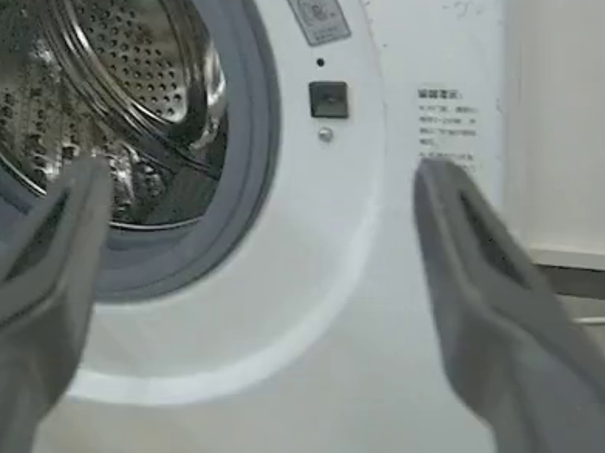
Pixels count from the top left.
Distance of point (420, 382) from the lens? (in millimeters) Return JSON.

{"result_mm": 481}

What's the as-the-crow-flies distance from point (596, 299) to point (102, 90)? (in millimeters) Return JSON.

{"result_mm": 678}

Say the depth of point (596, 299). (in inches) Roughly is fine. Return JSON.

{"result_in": 40}

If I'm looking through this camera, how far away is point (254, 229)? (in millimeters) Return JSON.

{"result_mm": 490}

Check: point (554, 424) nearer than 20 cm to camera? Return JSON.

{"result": true}

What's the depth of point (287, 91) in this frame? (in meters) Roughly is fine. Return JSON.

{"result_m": 0.43}

